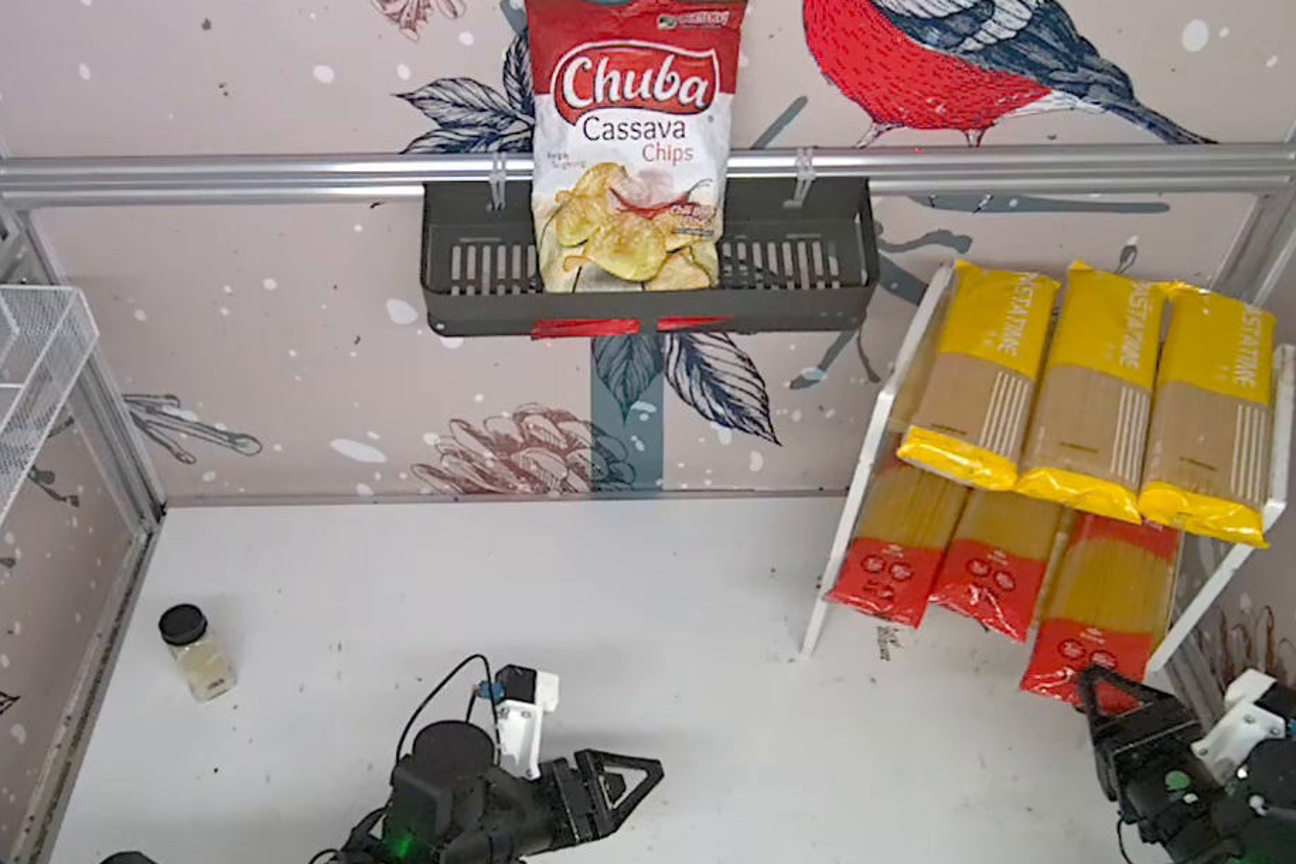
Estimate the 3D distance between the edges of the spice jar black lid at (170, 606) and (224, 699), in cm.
11.1
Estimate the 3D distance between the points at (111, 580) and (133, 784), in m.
0.323
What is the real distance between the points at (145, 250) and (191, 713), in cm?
46.7
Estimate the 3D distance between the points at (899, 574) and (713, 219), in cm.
35.1
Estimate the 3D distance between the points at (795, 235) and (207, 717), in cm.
74.9
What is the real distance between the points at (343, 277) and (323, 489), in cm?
29.5
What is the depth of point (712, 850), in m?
0.945
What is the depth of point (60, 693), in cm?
111.3
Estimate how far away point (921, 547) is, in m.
0.943
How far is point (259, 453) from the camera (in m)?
1.229
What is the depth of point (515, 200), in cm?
93.5
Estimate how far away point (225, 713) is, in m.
1.056
